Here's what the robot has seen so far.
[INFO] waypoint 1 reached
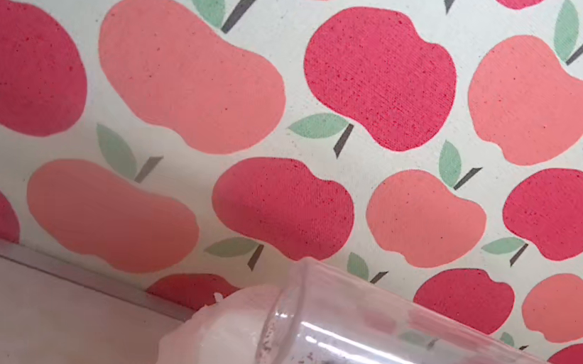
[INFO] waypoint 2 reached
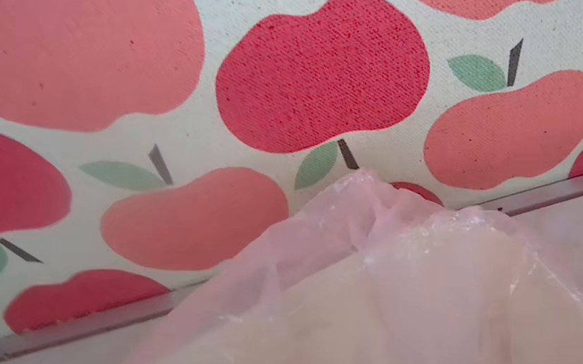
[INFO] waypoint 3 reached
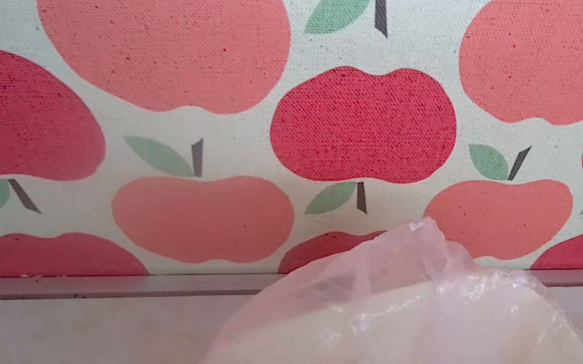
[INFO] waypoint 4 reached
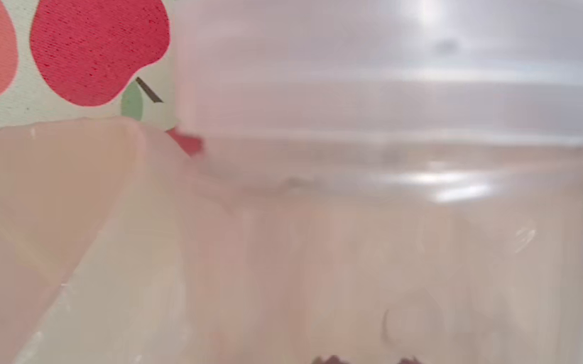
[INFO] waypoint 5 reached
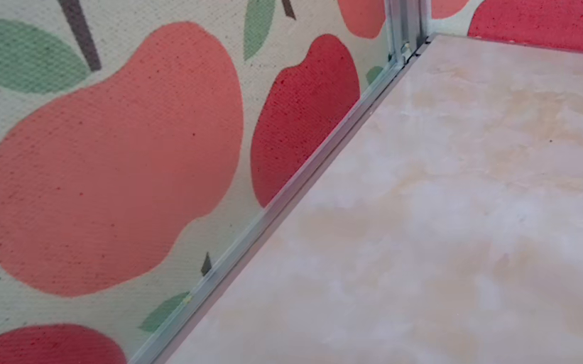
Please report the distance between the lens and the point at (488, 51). 46.8 centimetres
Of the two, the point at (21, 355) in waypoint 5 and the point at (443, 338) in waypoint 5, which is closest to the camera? The point at (443, 338) in waypoint 5
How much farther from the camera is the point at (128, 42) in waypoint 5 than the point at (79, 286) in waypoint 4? 12.6 centimetres
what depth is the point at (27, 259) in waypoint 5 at 29.8 centimetres
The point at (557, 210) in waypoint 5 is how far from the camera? 29.5 centimetres
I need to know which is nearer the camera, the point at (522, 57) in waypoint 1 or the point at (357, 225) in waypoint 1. The point at (522, 57) in waypoint 1
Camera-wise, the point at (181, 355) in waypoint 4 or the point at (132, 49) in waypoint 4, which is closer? The point at (181, 355) in waypoint 4
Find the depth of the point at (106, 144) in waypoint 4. 28.0 centimetres
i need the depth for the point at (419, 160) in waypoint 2 49.2 centimetres
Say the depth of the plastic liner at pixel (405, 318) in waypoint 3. 24.8 centimetres
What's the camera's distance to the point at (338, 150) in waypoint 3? 49.1 centimetres
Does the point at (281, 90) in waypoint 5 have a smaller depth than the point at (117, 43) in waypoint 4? Yes
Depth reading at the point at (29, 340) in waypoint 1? 55.1 centimetres
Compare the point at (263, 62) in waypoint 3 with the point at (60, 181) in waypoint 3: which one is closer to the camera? The point at (263, 62) in waypoint 3
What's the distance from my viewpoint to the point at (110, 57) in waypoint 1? 52.9 centimetres
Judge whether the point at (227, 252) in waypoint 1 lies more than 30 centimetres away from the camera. Yes
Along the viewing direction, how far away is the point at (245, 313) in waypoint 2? 20.6 centimetres
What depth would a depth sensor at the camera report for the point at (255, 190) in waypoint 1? 61.6 centimetres
